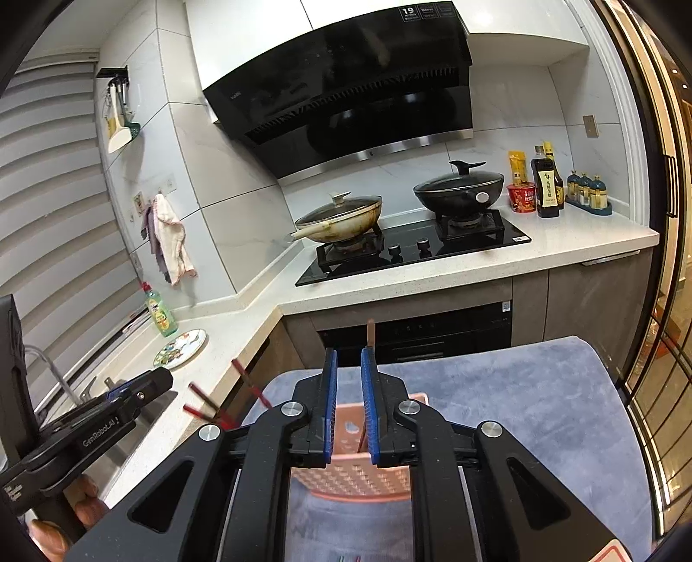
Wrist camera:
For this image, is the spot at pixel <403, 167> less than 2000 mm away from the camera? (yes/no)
Yes
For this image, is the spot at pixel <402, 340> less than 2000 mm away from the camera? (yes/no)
Yes
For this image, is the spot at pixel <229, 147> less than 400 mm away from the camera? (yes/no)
No
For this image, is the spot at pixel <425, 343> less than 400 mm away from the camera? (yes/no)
No
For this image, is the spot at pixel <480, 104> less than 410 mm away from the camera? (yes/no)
No
